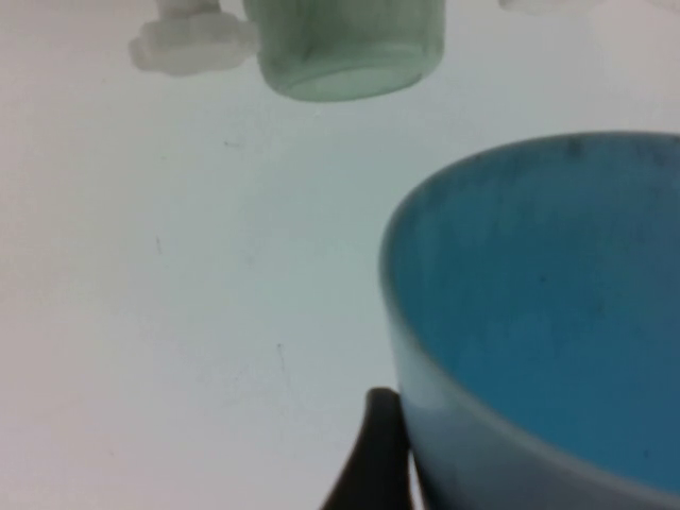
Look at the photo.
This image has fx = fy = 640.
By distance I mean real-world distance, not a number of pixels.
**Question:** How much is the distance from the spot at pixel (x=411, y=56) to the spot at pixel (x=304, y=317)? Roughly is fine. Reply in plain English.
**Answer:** Measured in 3D, the distance from the spot at pixel (x=411, y=56) to the spot at pixel (x=304, y=317) is 16 cm.

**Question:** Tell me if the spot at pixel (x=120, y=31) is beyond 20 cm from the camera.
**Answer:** yes

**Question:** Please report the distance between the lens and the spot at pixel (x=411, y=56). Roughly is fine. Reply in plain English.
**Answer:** Seen from the camera, the spot at pixel (x=411, y=56) lies at a depth of 19 cm.

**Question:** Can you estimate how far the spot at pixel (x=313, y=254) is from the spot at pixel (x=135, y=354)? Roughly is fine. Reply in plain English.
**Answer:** The spot at pixel (x=313, y=254) lies at a distance from the spot at pixel (x=135, y=354) of about 10 cm.

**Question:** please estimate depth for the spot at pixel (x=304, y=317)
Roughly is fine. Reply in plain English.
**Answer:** The z-distance from the camera to the spot at pixel (x=304, y=317) is 31 cm.

